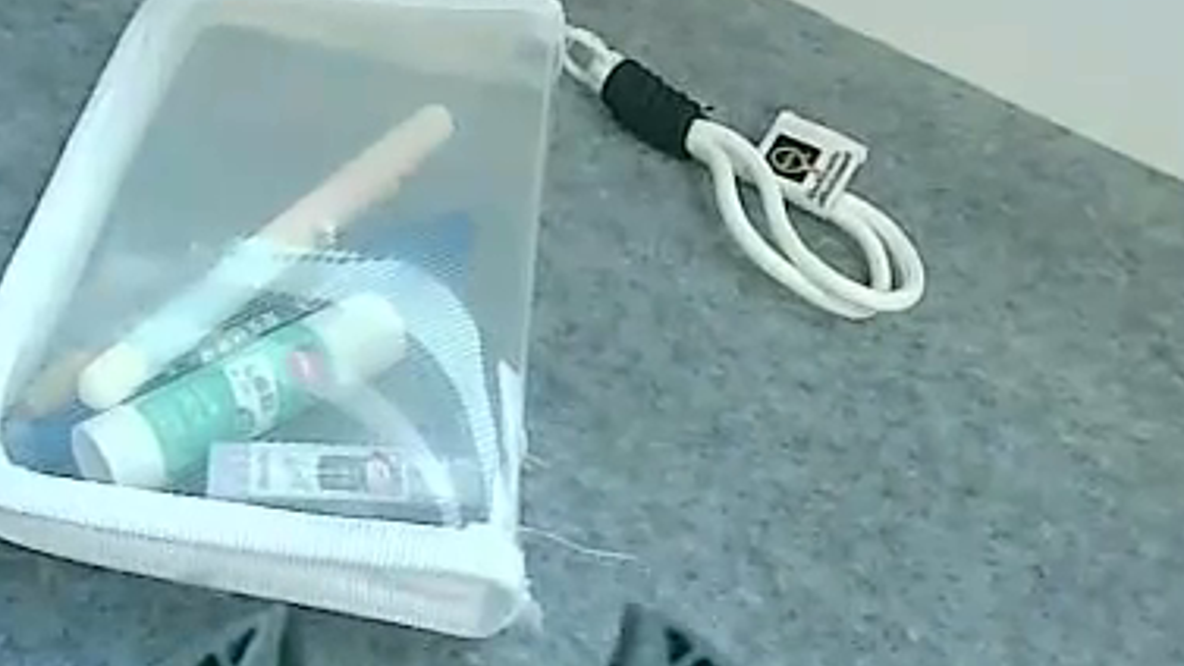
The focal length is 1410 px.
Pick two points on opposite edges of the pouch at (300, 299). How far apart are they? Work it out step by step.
Physical size ≈ 13.6 cm
Opposite edges: (1, 277), (530, 317)
Size in the image = √((530 − 1)² + (317 − 277)²) = 531 px
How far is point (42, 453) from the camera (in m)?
0.321
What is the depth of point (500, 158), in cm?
42.3
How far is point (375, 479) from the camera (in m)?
0.322
